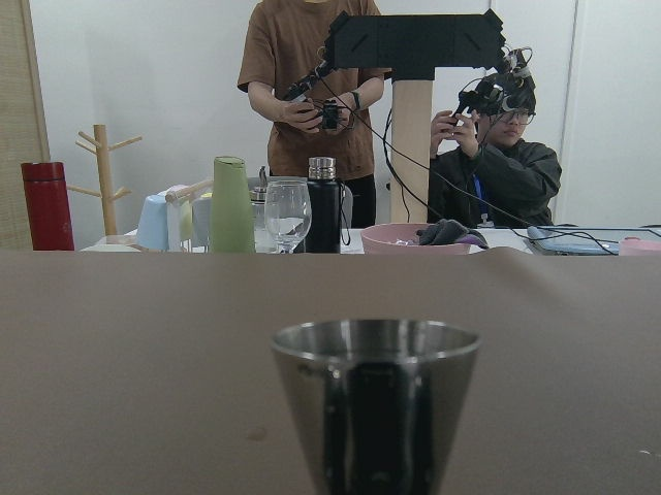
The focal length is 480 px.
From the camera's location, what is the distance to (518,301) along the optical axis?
1.637 feet

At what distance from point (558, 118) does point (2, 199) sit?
251.8cm

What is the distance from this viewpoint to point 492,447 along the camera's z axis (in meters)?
0.274

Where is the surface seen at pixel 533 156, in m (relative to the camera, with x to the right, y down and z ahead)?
(0.658, -0.307, 1.563)

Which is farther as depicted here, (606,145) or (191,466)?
(606,145)

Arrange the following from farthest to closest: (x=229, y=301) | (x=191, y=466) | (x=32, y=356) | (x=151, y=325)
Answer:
1. (x=229, y=301)
2. (x=151, y=325)
3. (x=32, y=356)
4. (x=191, y=466)

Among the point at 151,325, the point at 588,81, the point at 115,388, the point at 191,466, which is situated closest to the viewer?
the point at 191,466

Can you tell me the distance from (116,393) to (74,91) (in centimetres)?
260.2

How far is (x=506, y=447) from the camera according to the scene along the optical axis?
27.4cm

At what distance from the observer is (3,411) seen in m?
0.308

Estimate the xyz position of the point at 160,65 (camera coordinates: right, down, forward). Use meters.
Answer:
(-0.870, -0.945, 2.449)

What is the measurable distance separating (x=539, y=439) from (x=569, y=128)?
8.602 feet

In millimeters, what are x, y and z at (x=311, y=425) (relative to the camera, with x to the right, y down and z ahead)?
(-5, 48, 130)

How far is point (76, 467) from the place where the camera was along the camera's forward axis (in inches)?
10.15

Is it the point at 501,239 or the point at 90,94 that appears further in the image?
the point at 90,94

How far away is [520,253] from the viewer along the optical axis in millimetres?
670

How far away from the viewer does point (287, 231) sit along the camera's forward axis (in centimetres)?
75.6

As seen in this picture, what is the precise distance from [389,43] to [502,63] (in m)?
0.292

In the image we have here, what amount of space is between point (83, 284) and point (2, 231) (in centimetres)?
131.5

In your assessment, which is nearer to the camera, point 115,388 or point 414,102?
point 115,388

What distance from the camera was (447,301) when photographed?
500mm

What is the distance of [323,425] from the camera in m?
0.127

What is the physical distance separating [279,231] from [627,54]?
8.227ft
